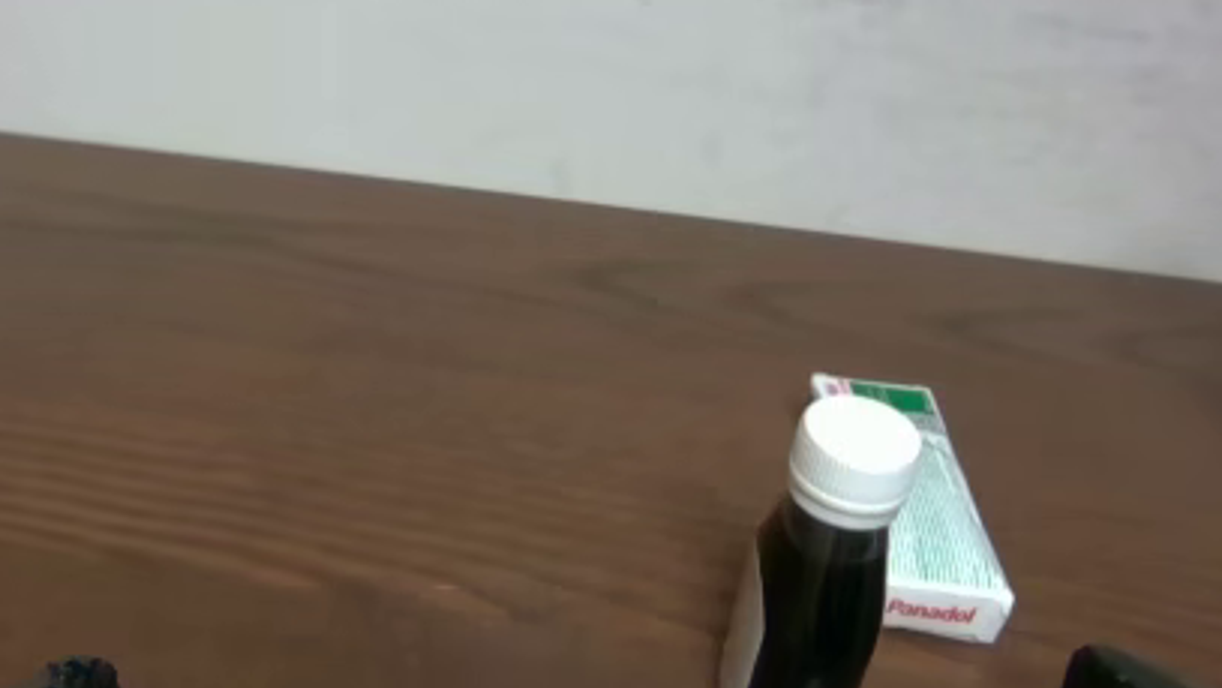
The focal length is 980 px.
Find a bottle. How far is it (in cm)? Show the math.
Location: (806, 626)
Endpoints: (747, 571), (880, 608)
Apparent span = sqrt((880 - 747)^2 + (608 - 571)^2) = 138 px
True span: about 3.5 cm
Depth = focal length * true span / apparent span = 980 * 3.5 / 138 = 24.9 cm
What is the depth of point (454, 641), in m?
0.31
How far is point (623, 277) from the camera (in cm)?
54.0
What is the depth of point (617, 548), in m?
0.36
